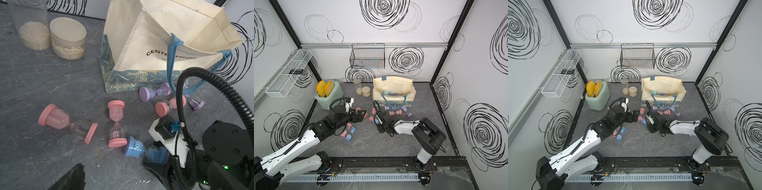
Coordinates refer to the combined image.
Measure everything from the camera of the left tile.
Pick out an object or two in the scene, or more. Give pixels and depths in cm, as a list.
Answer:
- cream canvas bag [152,44]: 28.3 cm

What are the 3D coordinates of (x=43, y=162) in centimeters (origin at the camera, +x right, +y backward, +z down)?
(-15.3, -27.8, 11.8)

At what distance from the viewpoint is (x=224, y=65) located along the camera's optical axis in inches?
25.09

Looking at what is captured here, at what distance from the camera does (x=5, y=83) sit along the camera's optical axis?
324 mm

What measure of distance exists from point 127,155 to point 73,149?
0.117 metres

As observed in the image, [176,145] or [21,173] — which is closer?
[176,145]

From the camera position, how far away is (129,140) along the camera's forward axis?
31.2 cm

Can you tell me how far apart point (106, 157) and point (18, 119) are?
0.621ft

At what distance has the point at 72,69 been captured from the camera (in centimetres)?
38.9

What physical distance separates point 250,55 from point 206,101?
11.95 inches

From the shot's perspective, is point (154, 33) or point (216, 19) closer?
point (154, 33)

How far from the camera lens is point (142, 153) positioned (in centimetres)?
33.6

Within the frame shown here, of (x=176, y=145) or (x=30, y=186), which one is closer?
(x=176, y=145)

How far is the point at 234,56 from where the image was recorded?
1.930 feet

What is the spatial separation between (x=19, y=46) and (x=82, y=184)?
1.308 ft

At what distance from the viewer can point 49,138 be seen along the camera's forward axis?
0.978ft

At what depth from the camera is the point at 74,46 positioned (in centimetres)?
35.4

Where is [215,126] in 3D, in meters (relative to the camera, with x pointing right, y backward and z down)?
(0.132, -0.183, 0.044)
